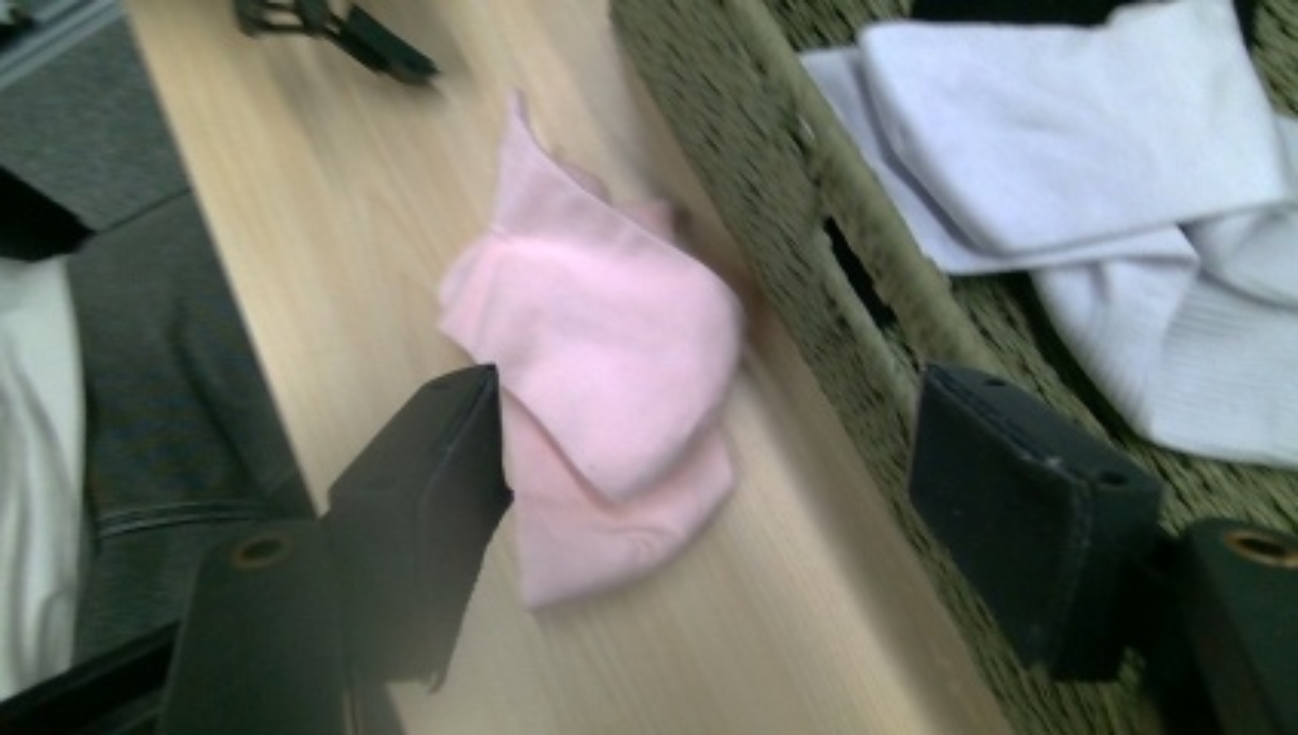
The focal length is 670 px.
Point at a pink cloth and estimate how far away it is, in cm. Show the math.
Pixel: (601, 320)
Opposite edges: (540, 152), (664, 559)
Apparent span = sqrt((664 - 540)**2 + (559 - 152)**2) = 425 px
Real span ~ 17.0 cm
Distance from the camera = focal length * real span / apparent span = 670 * 17.0 / 425 = 26.8 cm
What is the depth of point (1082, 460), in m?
0.071
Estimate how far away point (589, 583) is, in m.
0.239
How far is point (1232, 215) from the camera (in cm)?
20.9
